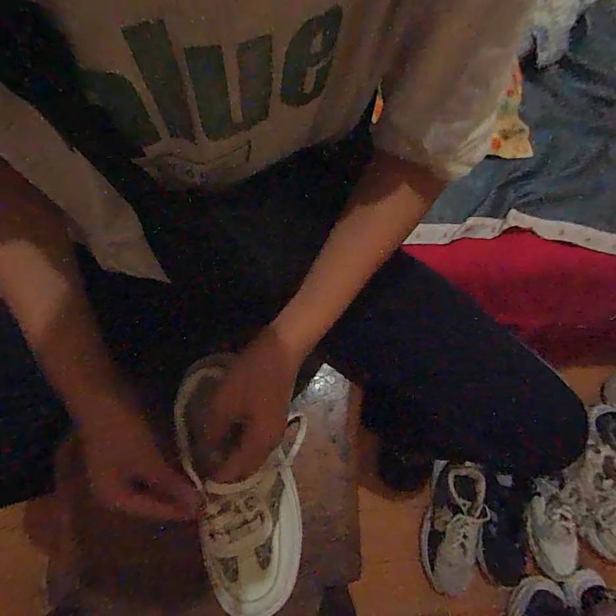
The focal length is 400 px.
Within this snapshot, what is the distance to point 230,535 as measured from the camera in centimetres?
35.4

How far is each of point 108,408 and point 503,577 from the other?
856mm

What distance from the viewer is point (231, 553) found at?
35.9 cm

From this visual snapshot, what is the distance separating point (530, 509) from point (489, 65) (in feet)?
2.929

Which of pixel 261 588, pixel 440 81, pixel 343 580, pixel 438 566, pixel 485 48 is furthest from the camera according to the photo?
pixel 438 566

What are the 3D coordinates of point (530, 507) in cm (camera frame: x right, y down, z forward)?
(46.1, 41.4, 82.3)

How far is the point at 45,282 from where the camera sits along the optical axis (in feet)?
1.112

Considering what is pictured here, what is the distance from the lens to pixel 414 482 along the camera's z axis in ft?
2.904

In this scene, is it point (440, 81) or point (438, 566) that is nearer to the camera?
point (440, 81)

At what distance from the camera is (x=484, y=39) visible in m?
0.208

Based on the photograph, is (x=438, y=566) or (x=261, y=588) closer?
(x=261, y=588)

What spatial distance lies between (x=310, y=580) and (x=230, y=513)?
145 millimetres

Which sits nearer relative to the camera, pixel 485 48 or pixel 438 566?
pixel 485 48

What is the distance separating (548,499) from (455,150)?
83.6 cm

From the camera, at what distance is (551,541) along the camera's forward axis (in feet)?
2.666

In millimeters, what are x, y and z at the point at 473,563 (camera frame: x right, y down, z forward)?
(332, 512, 797)

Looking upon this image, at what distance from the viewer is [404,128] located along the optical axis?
0.878 ft

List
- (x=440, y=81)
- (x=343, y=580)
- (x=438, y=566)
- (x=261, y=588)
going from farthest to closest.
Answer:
1. (x=438, y=566)
2. (x=343, y=580)
3. (x=261, y=588)
4. (x=440, y=81)

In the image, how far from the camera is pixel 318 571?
16.92 inches

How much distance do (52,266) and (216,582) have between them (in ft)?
1.058

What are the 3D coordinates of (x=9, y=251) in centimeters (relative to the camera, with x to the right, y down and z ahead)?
(-24.2, -4.6, 32.2)

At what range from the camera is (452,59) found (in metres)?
0.223
